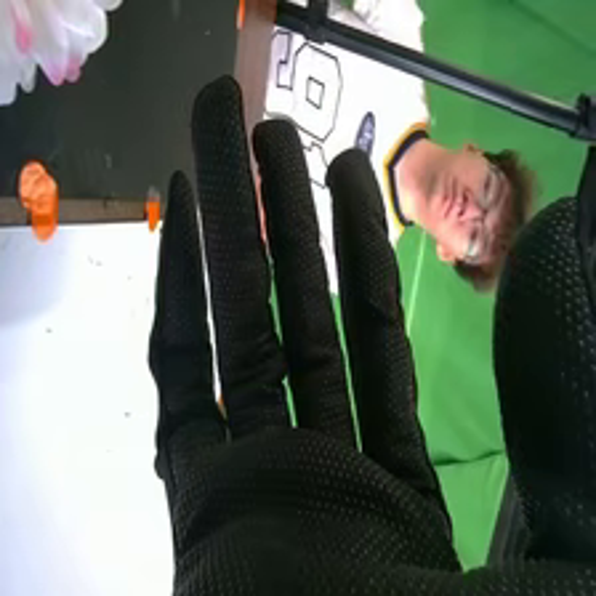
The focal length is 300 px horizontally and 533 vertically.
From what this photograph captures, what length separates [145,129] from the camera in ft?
0.64

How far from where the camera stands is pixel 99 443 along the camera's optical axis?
0.20 m

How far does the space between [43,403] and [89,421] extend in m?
0.04

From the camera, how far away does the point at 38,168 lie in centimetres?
13.4

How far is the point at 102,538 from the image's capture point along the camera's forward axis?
0.22 m

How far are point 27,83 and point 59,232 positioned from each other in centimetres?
4.2

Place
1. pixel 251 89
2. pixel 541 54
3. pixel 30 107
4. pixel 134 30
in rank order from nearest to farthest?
1. pixel 30 107
2. pixel 134 30
3. pixel 251 89
4. pixel 541 54

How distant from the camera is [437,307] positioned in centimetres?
112.8

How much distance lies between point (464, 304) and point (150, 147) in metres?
1.15

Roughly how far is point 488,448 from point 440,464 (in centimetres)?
17.2

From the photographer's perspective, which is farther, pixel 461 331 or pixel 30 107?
pixel 461 331

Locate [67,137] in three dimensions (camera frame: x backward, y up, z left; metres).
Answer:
(-0.145, 0.044, 0.114)

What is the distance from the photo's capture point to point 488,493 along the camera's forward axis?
117.0cm

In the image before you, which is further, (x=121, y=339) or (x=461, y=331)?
(x=461, y=331)

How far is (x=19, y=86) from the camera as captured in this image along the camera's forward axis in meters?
0.12

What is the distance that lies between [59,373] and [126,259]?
54 millimetres

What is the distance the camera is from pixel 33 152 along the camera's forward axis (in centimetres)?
13.1

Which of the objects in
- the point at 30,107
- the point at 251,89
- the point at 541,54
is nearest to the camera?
the point at 30,107

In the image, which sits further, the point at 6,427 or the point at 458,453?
the point at 458,453

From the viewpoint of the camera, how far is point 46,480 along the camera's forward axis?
166 mm

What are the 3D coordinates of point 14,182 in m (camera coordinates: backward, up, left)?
(-0.126, 0.027, 0.121)

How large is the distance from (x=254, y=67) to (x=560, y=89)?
3.560 feet

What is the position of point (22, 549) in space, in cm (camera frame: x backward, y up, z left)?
(-15.9, -7.6, 14.7)
